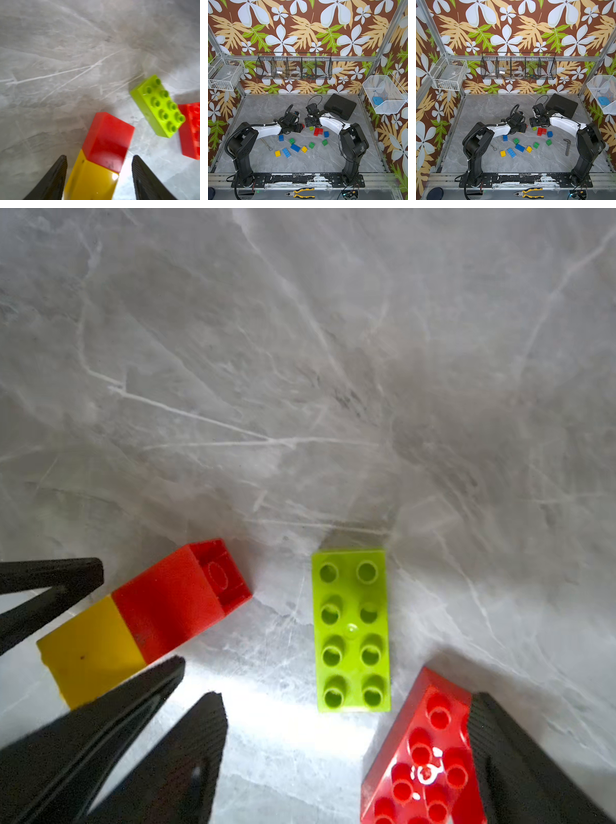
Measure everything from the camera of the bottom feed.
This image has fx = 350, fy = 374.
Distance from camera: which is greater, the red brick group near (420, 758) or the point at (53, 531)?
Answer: The point at (53, 531)
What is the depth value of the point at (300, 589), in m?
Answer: 0.170 metres
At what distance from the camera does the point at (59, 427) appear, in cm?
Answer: 19.1 centimetres
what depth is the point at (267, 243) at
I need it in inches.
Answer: 6.7 inches
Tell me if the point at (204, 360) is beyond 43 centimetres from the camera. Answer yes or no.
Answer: No
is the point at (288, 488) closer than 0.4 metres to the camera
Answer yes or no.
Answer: Yes
